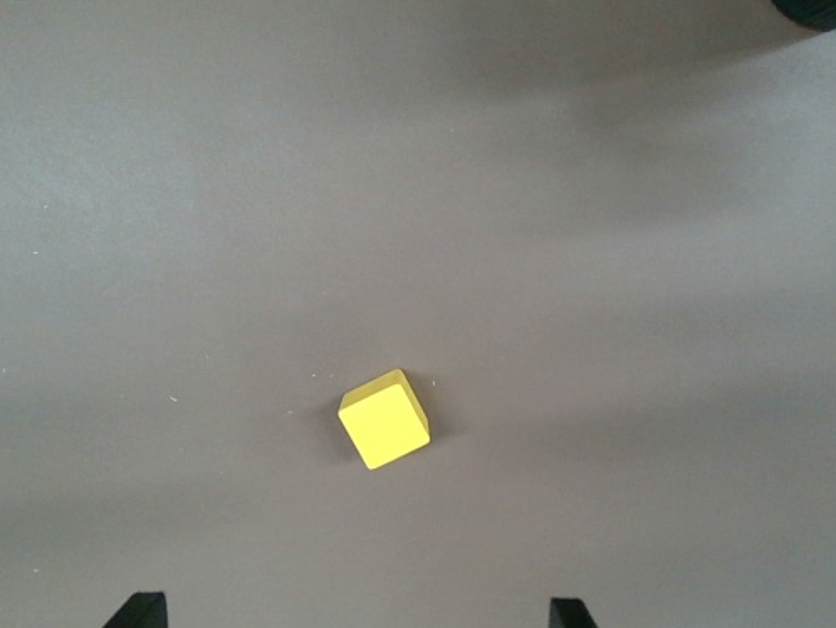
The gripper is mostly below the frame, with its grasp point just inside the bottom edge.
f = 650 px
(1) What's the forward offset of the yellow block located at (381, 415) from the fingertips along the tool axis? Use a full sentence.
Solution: Looking down the gripper's axis, the fingertips are behind the yellow block located at (381, 415) by 11.4 inches.
